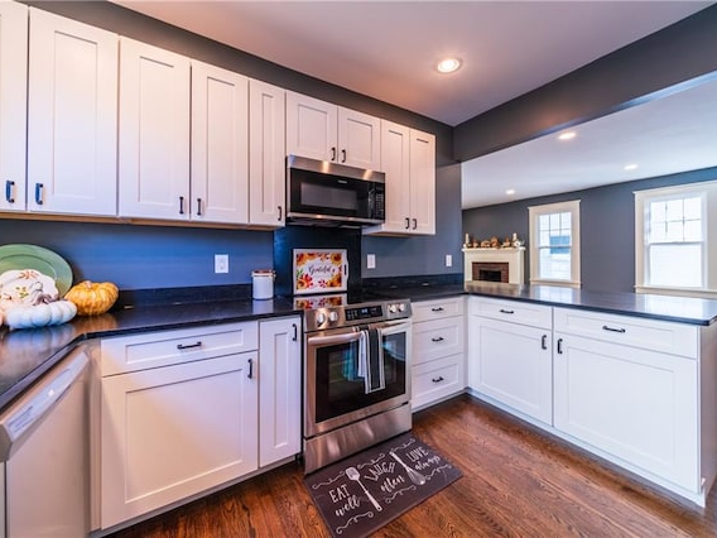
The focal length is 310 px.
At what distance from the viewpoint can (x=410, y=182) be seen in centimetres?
266

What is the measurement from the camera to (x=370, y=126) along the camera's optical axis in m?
2.40

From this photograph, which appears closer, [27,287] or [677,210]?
[27,287]

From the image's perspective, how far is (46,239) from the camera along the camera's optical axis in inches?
65.1

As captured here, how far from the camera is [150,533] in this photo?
4.70ft

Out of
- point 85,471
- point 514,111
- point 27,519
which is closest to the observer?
point 27,519

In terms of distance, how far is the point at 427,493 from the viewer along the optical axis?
1.62 metres

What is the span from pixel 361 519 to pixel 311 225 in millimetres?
1802

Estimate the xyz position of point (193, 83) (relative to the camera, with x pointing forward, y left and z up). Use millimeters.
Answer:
(1755, 908, 1024)

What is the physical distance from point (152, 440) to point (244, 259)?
3.70 feet

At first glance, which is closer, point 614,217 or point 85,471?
point 85,471

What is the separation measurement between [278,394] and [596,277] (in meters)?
6.61

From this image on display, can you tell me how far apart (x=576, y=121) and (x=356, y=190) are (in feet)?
5.42

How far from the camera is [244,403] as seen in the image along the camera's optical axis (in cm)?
163

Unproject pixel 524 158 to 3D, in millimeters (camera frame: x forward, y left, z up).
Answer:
(4168, -2257, 1499)

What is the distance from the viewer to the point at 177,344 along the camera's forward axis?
57.7 inches

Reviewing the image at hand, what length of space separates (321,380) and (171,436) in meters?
0.74

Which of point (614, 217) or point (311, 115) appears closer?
point (311, 115)

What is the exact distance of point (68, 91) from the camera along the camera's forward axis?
148 cm

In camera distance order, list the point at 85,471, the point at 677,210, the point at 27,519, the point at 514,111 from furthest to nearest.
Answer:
the point at 677,210 > the point at 514,111 > the point at 85,471 > the point at 27,519

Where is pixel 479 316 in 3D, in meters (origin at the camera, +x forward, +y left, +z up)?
(2.56, -1.00, -0.39)

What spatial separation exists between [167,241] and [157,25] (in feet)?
4.07

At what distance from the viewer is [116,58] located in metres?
1.57
